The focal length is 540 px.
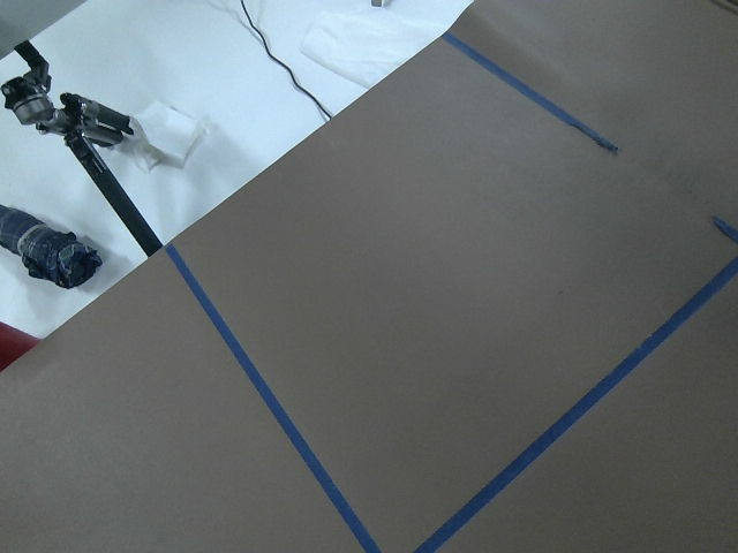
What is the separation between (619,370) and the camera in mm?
432

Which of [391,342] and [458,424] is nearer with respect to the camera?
[458,424]

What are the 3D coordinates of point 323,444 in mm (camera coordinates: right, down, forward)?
(-39, 139, 454)

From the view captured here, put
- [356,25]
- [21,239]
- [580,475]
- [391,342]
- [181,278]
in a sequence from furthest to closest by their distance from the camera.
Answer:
[356,25] → [21,239] → [181,278] → [391,342] → [580,475]

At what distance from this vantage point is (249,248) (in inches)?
21.95

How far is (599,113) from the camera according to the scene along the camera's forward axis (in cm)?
54.6

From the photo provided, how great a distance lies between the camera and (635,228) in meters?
0.48

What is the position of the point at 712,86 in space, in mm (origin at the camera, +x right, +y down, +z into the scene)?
(342, -193, 533)

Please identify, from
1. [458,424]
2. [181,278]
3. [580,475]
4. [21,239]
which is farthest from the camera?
[21,239]

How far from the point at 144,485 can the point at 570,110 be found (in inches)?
21.52

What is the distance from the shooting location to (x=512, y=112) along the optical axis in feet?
1.87

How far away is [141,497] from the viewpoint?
466 millimetres

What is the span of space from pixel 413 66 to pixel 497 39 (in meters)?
0.10

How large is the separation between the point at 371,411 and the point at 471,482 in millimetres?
98

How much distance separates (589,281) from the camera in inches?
18.49

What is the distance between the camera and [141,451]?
0.48m

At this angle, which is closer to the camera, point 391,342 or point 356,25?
point 391,342

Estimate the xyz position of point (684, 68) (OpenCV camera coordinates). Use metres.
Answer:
(0.324, -0.218, 0.549)

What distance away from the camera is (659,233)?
0.48 m

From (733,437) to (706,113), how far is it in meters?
0.31

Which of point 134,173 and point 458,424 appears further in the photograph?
point 134,173

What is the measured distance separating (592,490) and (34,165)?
34.12 inches

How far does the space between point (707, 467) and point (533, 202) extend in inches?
10.32
